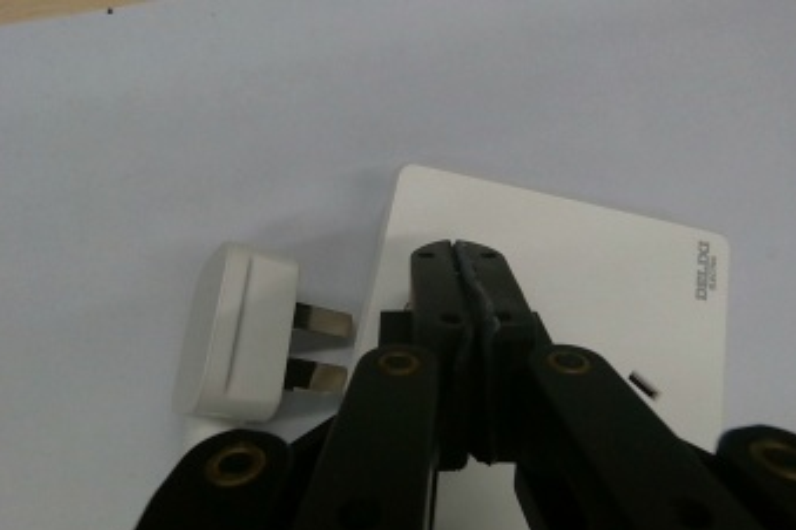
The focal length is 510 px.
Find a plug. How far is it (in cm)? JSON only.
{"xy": [235, 374], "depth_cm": 9.8}
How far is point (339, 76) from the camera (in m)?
0.153
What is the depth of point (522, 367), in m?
0.077
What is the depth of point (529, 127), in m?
0.156
